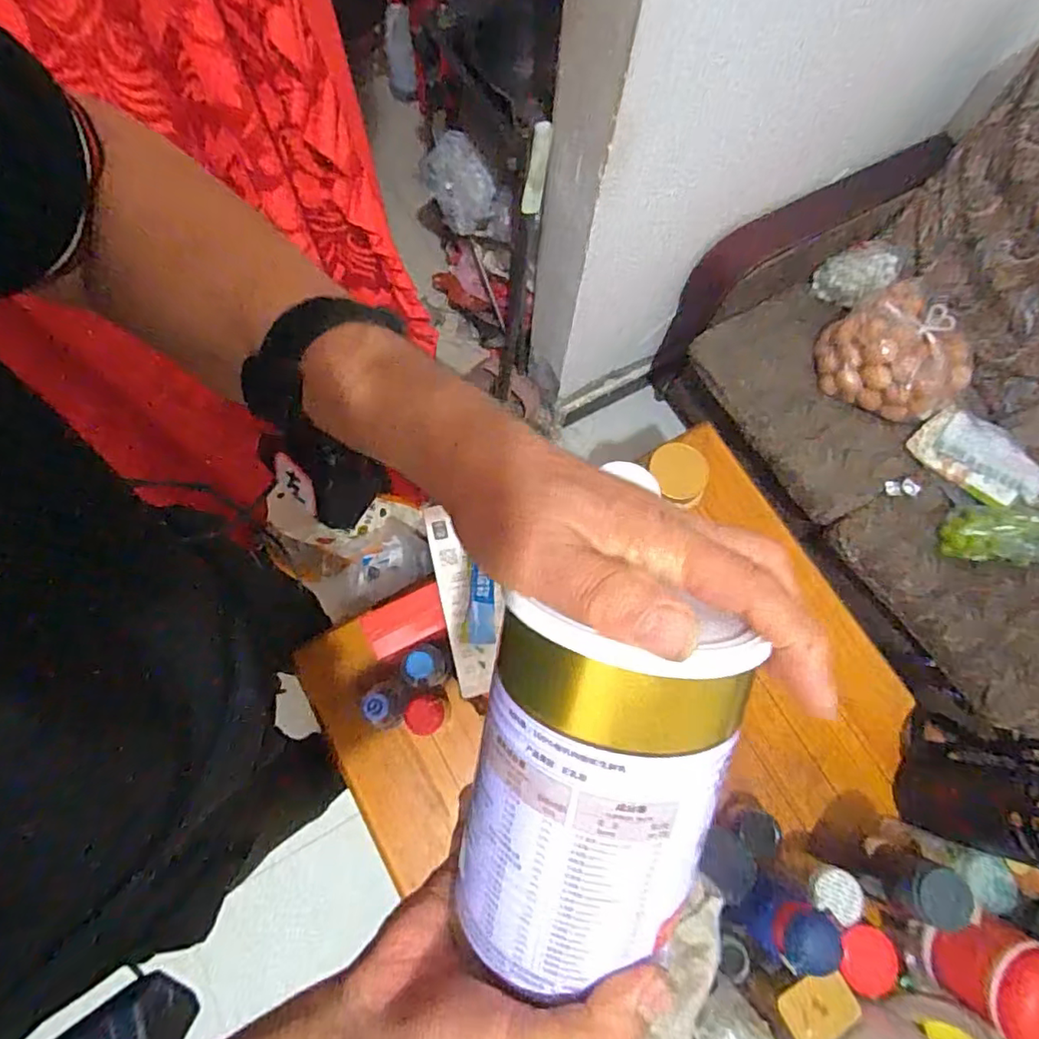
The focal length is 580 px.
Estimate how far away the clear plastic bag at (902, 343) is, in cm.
120.1
